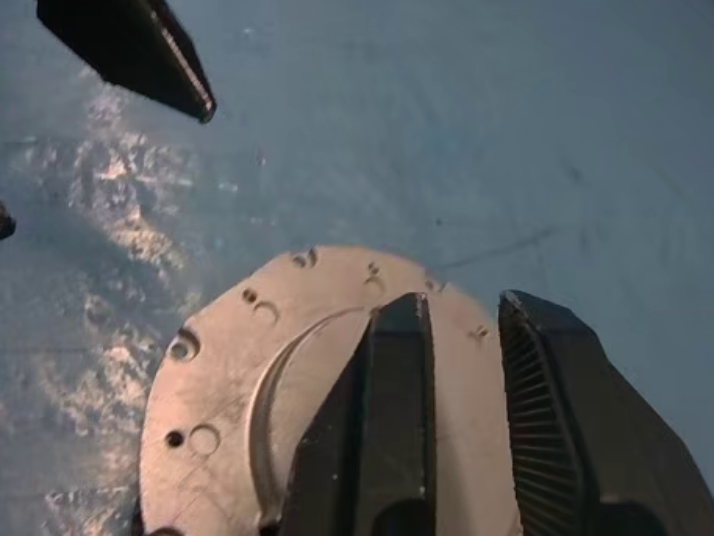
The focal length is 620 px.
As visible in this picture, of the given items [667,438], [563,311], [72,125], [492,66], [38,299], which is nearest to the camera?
[667,438]

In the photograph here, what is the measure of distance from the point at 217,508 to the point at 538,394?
55 millimetres

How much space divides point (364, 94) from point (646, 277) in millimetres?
138

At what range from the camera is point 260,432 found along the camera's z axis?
4.13 inches

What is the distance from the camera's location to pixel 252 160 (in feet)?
0.697

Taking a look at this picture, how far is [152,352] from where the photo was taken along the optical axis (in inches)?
6.49

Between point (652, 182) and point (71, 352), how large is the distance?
0.845ft

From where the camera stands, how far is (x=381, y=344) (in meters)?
0.079

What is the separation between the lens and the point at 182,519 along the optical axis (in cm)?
10.0

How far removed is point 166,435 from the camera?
4.34 inches

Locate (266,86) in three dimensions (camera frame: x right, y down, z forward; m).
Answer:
(-0.034, -0.069, 0.235)

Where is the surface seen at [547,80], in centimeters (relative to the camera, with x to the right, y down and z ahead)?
(9.8, -9.7, 30.9)

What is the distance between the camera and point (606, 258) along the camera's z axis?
0.245 metres

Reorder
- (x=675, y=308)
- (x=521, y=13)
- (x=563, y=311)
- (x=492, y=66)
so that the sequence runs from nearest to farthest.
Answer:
(x=563, y=311) < (x=675, y=308) < (x=492, y=66) < (x=521, y=13)

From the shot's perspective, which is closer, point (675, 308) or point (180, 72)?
point (180, 72)

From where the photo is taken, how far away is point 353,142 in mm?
234

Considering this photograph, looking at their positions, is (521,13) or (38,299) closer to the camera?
(38,299)

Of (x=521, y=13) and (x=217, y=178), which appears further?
(x=521, y=13)

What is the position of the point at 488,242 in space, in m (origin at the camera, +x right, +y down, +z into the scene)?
(0.049, -0.009, 0.228)

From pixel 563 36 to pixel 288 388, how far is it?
30.7 cm

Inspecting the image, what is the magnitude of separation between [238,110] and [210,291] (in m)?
0.077

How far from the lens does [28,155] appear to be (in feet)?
0.601

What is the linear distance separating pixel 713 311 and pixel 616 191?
66 millimetres
